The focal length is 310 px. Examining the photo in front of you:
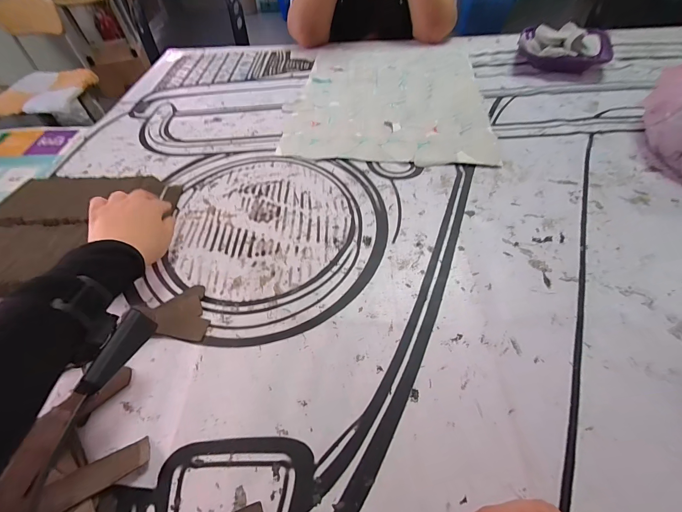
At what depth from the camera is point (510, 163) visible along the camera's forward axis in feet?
1.618

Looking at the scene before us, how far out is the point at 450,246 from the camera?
0.406 meters

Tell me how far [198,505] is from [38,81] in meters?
2.046

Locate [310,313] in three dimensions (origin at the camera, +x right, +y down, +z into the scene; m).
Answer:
(-0.036, 0.067, 0.358)

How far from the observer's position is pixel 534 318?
34.2 centimetres

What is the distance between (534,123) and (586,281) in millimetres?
339

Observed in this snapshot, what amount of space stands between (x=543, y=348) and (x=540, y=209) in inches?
8.24

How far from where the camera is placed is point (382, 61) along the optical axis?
0.750 m

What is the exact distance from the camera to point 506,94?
0.629m

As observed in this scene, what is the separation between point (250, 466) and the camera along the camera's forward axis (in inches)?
10.76

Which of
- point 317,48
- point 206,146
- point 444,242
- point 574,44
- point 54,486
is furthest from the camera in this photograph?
point 317,48

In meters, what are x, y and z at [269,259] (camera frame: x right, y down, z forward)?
(-0.095, 0.005, 0.405)

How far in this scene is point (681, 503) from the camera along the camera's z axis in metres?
0.249

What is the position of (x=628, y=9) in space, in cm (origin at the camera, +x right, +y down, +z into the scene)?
(93.2, -79.8, 99.4)

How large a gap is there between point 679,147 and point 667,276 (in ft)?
0.641

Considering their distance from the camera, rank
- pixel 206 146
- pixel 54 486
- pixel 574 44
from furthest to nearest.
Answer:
1. pixel 574 44
2. pixel 206 146
3. pixel 54 486

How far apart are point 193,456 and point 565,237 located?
49.4 cm

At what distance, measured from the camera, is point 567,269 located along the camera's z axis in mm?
376

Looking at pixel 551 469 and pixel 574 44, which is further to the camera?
pixel 574 44

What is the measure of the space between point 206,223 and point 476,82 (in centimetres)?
63.2

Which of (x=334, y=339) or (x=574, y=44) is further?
(x=574, y=44)

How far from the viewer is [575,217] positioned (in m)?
0.429

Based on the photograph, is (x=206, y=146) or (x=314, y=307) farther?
(x=206, y=146)
